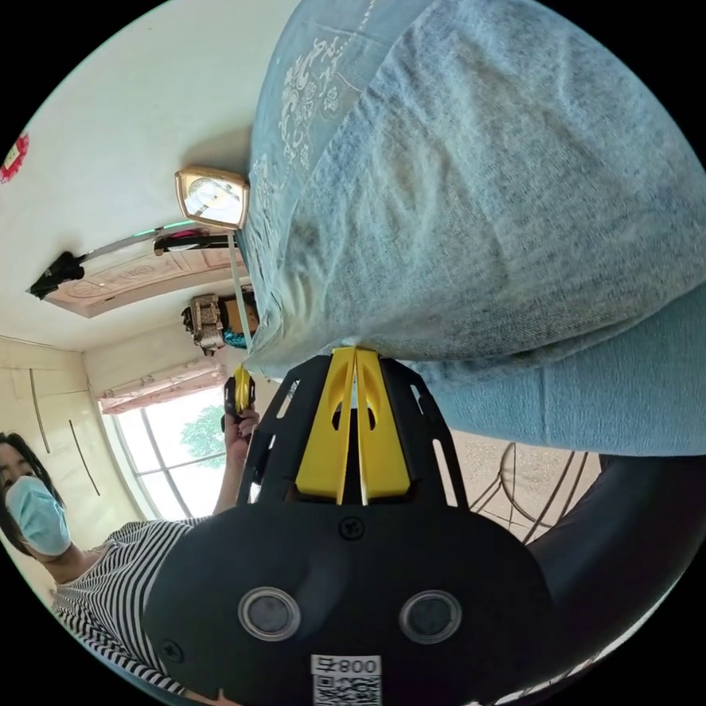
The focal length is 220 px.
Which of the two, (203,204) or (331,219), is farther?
(203,204)

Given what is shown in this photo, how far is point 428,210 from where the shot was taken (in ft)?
0.339

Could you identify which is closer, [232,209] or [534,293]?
[534,293]

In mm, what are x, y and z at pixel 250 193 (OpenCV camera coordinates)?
(-359, -557, 624)

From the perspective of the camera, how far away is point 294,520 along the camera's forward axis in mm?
44

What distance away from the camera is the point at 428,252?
0.112 meters

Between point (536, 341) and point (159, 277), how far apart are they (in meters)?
1.977

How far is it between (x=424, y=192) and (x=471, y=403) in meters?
0.120

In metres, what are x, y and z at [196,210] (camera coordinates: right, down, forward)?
(-0.655, -0.599, 0.693)

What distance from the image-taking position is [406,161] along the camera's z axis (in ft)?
0.346

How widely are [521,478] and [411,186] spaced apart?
76.8 centimetres

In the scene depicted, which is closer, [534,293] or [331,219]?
[534,293]

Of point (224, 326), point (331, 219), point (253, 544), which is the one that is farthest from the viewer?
point (224, 326)

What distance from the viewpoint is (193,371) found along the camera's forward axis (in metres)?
2.186

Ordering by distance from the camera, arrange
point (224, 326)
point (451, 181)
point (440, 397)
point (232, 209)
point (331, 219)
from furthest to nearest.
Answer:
point (224, 326) → point (232, 209) → point (331, 219) → point (440, 397) → point (451, 181)

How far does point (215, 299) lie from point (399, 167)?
2.095m

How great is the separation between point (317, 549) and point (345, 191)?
0.752ft

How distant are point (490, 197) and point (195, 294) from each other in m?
2.167

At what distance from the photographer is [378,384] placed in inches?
3.64

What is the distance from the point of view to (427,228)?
108 mm

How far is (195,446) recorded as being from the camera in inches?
95.64

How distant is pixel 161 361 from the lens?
2.073 meters

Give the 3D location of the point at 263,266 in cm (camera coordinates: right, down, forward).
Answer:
(-27.5, -26.6, 62.7)
